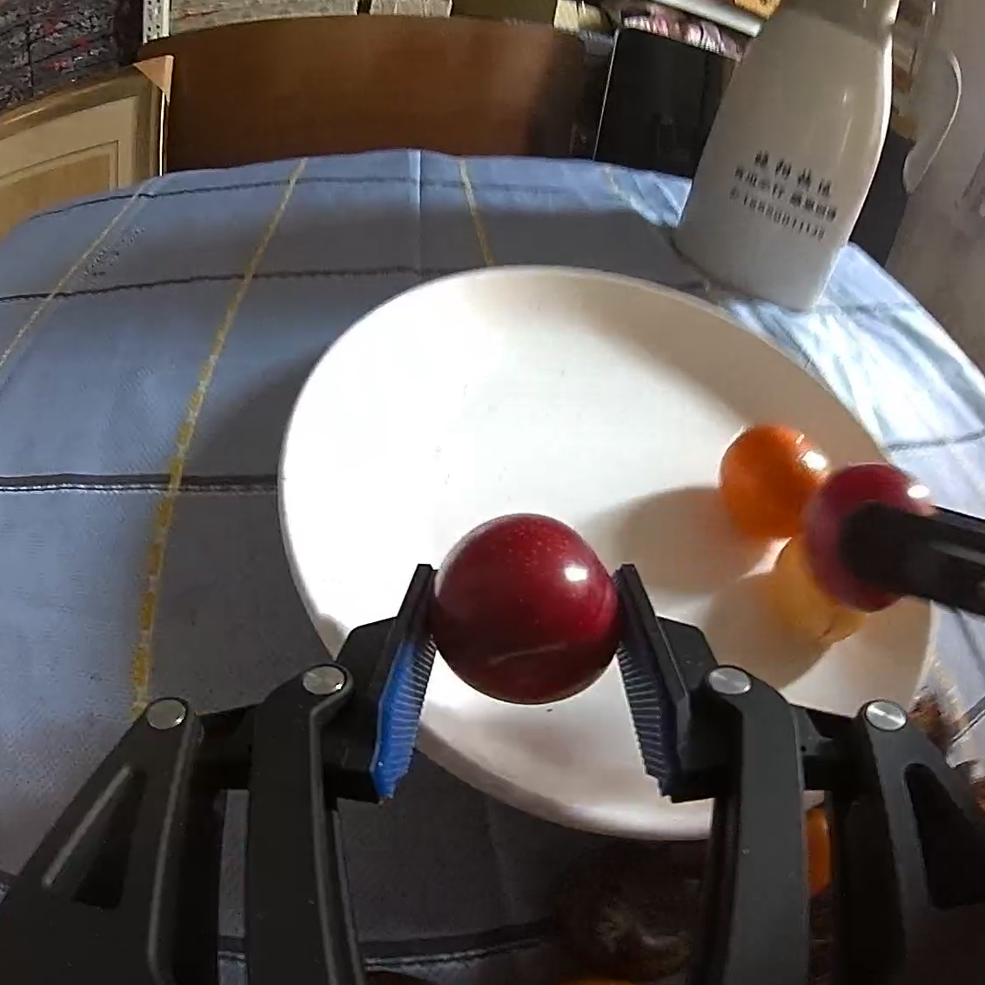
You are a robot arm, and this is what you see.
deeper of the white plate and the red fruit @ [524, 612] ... white plate
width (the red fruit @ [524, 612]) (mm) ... 36
